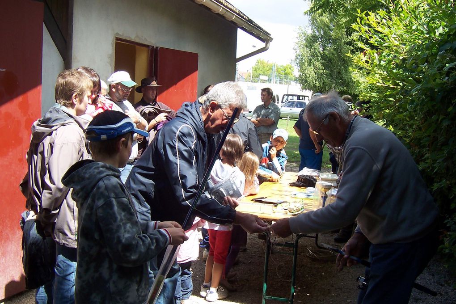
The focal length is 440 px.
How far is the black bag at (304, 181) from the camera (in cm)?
580.1
